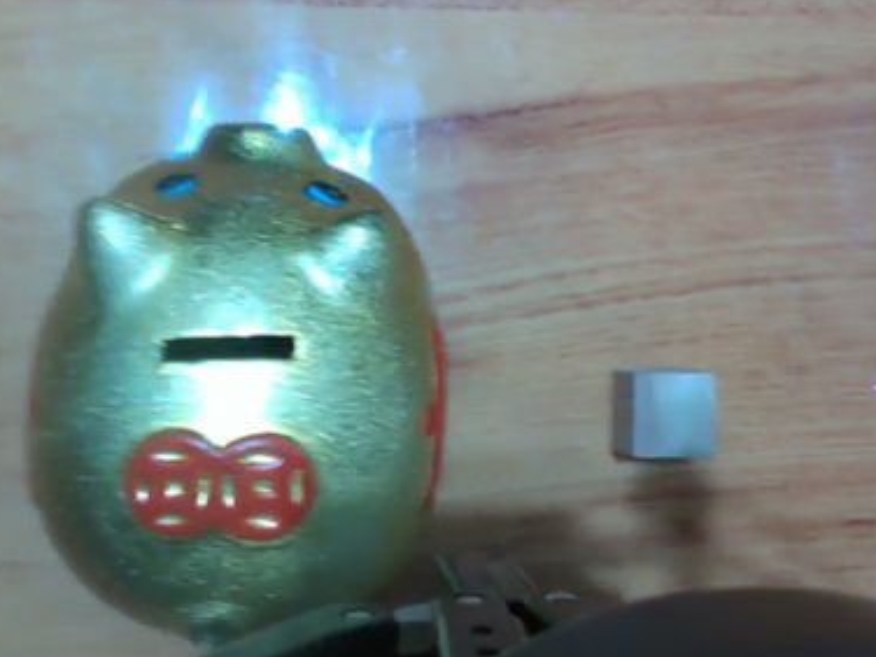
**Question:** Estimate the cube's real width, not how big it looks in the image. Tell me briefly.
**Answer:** 3.6 centimetres, roughly.

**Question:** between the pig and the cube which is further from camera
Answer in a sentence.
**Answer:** The cube, it's more distant.

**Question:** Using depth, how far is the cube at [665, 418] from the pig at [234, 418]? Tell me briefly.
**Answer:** Roughly 17.1 centimetres.

